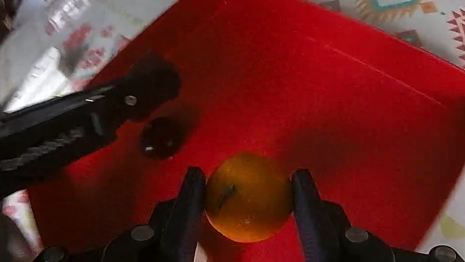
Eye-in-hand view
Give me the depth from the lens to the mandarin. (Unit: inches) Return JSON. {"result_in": 4}
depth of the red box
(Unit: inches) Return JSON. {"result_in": 7}
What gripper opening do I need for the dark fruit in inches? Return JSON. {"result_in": 1}
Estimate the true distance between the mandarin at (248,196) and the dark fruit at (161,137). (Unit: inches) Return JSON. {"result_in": 4}
